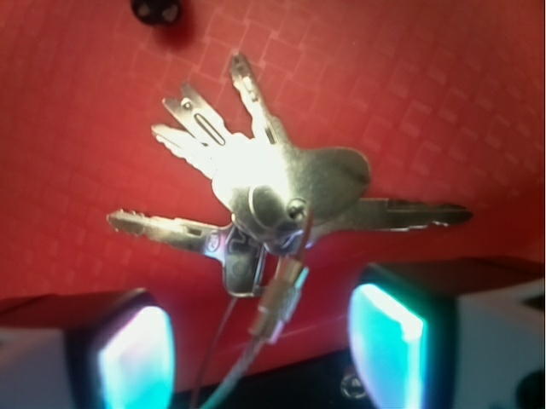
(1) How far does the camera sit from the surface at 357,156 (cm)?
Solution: 7.5 centimeters.
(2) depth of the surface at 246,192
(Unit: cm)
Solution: 7.6 centimeters.
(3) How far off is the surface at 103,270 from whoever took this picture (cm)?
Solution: 8.9 centimeters.
